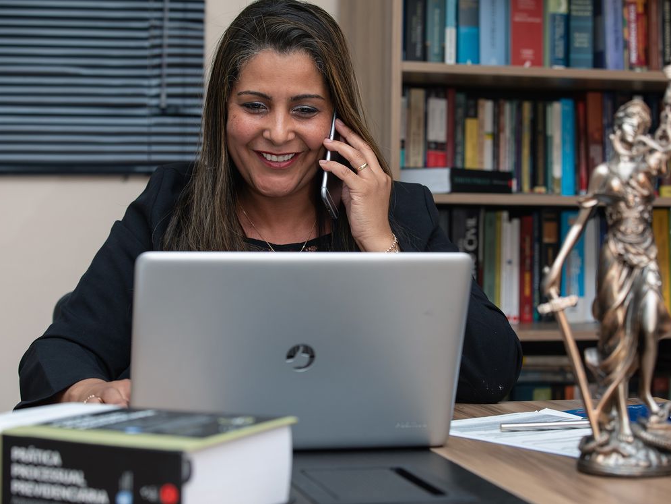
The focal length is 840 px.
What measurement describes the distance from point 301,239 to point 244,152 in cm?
22

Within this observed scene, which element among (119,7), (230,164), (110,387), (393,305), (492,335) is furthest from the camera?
(119,7)

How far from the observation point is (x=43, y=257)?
2.19 m

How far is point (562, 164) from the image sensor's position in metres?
2.27

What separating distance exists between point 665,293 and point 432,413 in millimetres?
1662

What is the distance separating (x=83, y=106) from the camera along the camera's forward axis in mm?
2173

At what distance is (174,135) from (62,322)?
875mm

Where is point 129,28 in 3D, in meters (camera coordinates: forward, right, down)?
(2.17, -0.53, -0.57)

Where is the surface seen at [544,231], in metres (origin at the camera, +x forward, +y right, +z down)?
(2.28, 0.57, -0.06)

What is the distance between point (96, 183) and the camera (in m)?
2.19

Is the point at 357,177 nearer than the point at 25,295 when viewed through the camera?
Yes

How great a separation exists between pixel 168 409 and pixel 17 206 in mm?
1517

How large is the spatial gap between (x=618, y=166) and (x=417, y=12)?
1480 millimetres

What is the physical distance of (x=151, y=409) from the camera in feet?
2.44

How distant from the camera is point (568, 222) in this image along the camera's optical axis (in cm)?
229

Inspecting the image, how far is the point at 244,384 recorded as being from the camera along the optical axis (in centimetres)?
83

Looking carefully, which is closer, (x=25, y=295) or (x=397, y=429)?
(x=397, y=429)

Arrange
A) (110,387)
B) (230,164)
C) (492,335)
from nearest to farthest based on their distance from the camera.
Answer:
1. (110,387)
2. (492,335)
3. (230,164)

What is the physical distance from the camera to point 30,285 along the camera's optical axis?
7.17 feet

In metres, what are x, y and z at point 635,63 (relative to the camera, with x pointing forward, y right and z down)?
(2.25, 0.81, -0.51)

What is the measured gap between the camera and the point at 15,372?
7.16 feet

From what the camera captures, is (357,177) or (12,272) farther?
(12,272)

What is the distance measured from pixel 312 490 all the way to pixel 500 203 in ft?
4.91
